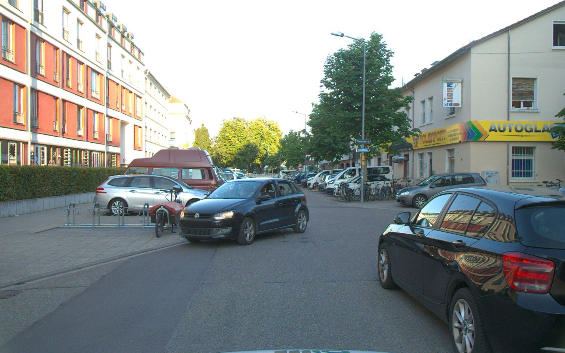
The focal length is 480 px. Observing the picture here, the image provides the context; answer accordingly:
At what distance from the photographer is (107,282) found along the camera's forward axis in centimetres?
705

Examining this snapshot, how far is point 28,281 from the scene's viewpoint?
7.40 meters

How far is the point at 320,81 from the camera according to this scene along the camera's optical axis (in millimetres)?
28922

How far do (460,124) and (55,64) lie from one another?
28.9 m

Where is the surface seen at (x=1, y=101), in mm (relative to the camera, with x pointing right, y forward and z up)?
(-16748, 27807, 4008)

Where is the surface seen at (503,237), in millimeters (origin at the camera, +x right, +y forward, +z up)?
(1692, 3726, -477)

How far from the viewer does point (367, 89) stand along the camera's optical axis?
88.6 feet

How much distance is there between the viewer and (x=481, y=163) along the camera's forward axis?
997 inches

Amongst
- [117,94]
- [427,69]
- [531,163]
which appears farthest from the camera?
[117,94]

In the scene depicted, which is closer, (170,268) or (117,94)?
(170,268)

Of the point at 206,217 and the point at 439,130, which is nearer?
the point at 206,217

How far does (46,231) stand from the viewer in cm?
1267

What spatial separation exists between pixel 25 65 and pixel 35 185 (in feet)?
53.2

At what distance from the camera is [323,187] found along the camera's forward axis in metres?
39.0

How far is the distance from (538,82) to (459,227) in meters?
24.5

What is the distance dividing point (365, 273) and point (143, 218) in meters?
10.8

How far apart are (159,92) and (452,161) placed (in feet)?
177

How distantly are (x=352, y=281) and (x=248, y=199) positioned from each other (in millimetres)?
4438

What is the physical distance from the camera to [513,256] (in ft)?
11.4

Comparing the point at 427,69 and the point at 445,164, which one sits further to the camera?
the point at 427,69

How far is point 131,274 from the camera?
7447 mm

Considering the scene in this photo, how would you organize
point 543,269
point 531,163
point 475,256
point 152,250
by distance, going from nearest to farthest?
point 543,269 < point 475,256 < point 152,250 < point 531,163

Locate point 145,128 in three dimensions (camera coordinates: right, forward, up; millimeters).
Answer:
(-18006, 60454, 5485)
